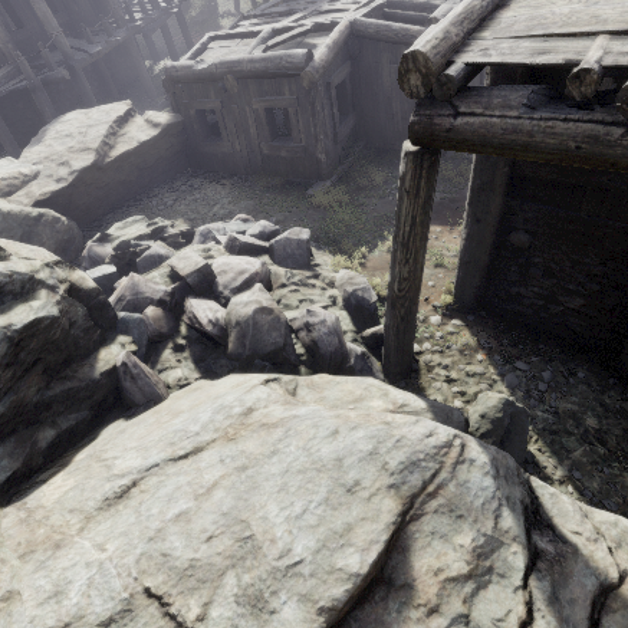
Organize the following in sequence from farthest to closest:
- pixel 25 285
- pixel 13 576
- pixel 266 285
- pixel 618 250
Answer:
pixel 266 285
pixel 618 250
pixel 25 285
pixel 13 576

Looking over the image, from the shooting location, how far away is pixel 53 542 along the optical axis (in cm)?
406

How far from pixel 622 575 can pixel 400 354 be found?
353cm

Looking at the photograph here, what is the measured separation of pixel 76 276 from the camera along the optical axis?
6.66m

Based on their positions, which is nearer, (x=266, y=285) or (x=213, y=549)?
(x=213, y=549)

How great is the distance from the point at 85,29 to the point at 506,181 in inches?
665

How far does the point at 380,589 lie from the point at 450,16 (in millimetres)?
5284

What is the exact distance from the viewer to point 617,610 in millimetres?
3825

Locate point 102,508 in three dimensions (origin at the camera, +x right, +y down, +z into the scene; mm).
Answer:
(-2109, 1932, 4421)

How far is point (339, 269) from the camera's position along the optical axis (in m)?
9.09

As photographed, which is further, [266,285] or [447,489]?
[266,285]

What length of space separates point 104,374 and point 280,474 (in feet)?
11.0

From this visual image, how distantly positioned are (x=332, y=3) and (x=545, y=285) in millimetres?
11660

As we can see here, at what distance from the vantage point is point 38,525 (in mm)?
4282

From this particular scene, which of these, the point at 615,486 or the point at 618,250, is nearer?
the point at 615,486

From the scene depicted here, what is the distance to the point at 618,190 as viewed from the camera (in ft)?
18.9

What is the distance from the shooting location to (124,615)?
11.6 ft

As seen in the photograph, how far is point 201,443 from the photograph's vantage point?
16.0ft

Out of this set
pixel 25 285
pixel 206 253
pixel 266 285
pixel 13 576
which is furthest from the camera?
pixel 206 253

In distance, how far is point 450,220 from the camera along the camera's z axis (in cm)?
1039

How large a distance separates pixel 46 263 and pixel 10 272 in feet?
1.66

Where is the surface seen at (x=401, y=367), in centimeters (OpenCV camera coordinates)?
(130, 81, 700)

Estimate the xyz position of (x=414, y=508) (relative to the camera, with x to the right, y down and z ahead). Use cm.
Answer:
(87, 170, 406)
